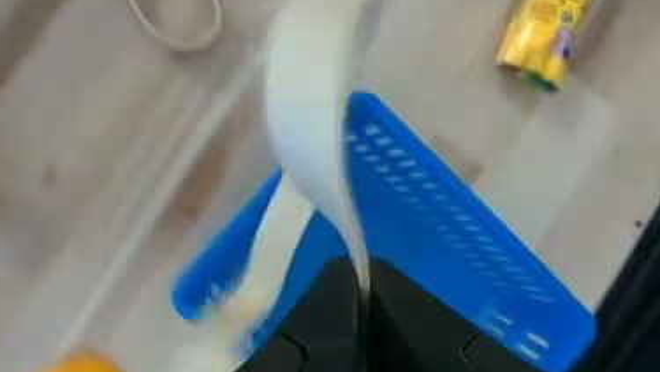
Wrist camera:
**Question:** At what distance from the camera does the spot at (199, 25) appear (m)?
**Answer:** 0.266 metres

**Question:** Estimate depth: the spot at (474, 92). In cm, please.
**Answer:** 30.1 centimetres

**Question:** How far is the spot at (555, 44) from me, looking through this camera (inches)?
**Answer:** 11.1 inches

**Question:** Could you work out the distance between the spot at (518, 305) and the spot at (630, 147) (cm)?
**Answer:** 11.6 centimetres

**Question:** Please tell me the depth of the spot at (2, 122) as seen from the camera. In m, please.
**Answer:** 0.248 metres

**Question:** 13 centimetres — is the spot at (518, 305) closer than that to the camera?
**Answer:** no

